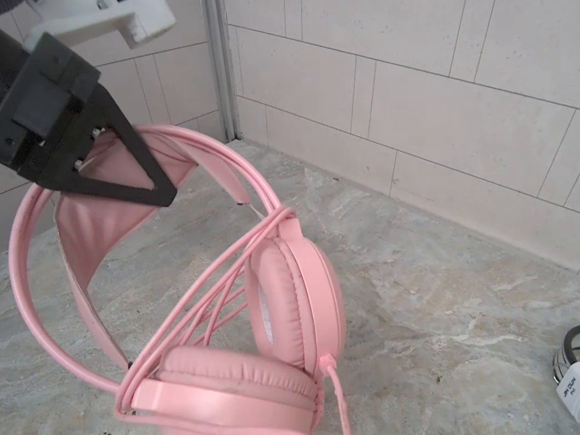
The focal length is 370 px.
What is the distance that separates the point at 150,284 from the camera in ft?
1.70

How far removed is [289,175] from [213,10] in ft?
1.05

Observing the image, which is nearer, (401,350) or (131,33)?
(131,33)

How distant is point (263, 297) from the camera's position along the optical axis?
0.25 meters

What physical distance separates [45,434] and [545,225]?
0.68m

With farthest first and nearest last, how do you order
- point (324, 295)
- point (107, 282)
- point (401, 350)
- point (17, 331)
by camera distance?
1. point (107, 282)
2. point (17, 331)
3. point (401, 350)
4. point (324, 295)

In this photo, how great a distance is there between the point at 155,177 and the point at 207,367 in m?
0.14

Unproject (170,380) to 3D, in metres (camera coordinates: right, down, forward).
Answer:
(-0.064, 0.084, 0.199)

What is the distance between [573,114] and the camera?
46.2 centimetres

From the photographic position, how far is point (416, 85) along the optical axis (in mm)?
592

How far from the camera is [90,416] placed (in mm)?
372

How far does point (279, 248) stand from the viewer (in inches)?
10.16

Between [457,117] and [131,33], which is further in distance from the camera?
[457,117]

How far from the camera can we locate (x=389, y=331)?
1.406 feet

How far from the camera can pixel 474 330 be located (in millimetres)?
422

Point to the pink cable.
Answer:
[227, 296]

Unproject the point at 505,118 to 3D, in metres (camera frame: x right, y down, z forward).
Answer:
(0.309, -0.129, 0.520)

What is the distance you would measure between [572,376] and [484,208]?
12.61 inches
